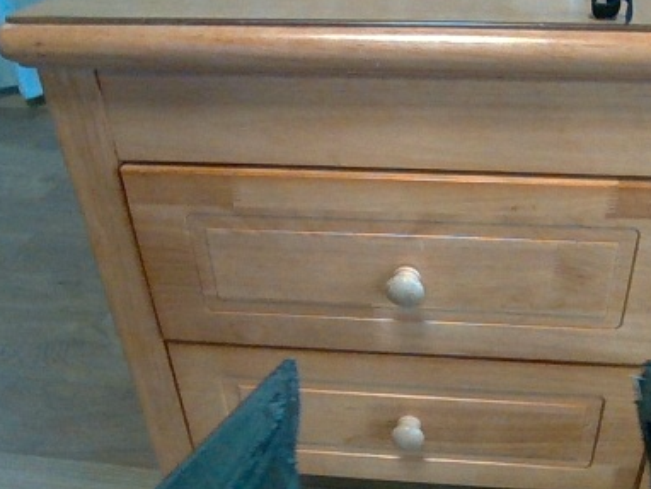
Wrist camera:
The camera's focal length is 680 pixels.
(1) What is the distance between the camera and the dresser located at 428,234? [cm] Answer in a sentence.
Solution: The camera is 43.5 cm from the dresser located at 428,234.
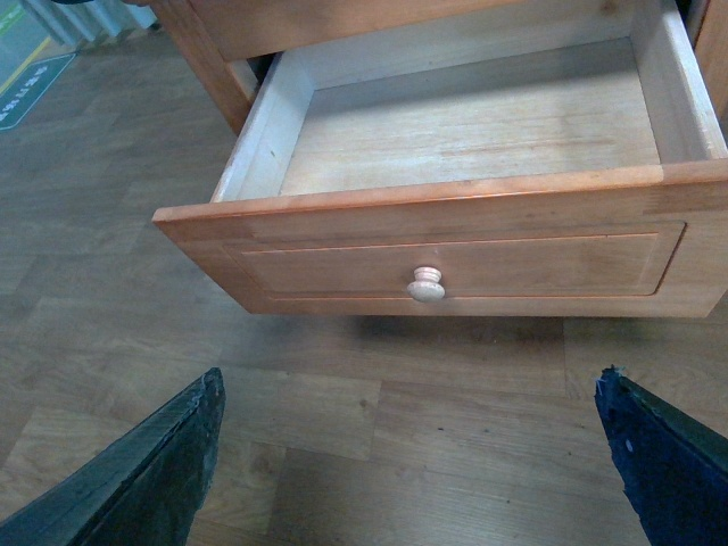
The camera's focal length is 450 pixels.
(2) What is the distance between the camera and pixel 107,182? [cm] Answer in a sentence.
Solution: The camera is 117.0 cm from pixel 107,182.
